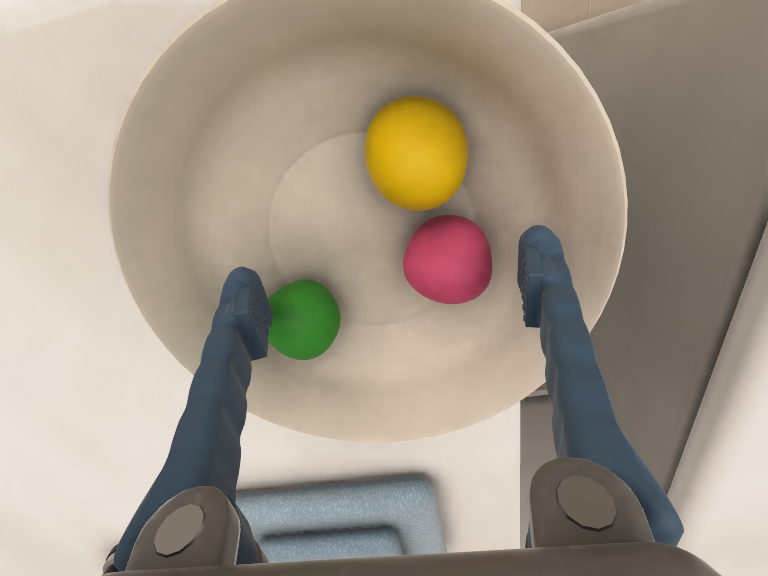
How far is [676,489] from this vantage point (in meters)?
0.422

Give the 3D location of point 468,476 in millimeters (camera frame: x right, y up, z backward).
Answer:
(84, -188, -351)

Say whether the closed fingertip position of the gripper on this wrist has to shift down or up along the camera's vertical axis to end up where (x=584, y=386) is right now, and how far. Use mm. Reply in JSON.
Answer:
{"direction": "down", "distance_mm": 31}

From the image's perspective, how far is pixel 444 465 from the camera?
34.2 cm

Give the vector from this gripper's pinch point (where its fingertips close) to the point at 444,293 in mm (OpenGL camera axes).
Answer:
(29, -9, -3)

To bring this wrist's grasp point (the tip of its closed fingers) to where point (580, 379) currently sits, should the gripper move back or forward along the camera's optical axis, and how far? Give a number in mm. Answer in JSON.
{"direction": "back", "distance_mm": 89}

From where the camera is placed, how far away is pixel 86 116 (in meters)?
0.192

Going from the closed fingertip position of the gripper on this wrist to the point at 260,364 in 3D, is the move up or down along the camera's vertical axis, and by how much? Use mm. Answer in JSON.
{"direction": "down", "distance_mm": 57}

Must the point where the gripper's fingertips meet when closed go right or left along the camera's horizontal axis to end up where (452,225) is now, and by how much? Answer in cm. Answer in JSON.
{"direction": "right", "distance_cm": 3.4}

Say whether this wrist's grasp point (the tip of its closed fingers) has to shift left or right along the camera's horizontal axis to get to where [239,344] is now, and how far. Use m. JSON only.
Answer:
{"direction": "left", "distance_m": 0.057}

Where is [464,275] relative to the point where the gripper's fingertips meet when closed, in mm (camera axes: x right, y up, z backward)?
(38, -1, 3)

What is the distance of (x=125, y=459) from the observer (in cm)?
34.7

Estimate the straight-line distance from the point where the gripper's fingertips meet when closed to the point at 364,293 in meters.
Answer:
0.064

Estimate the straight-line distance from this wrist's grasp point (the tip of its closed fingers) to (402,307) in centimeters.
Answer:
7.0

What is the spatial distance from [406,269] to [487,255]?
0.043 metres

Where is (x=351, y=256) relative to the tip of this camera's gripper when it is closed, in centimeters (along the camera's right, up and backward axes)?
(-2.3, 1.3, -4.7)

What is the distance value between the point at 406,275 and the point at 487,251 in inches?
1.74

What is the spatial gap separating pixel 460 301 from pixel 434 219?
0.153 feet

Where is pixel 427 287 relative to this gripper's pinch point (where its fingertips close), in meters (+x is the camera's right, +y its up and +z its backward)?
(0.020, -0.006, -0.005)

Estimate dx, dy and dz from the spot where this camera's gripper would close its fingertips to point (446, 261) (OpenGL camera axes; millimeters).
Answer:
(29, 6, 2)
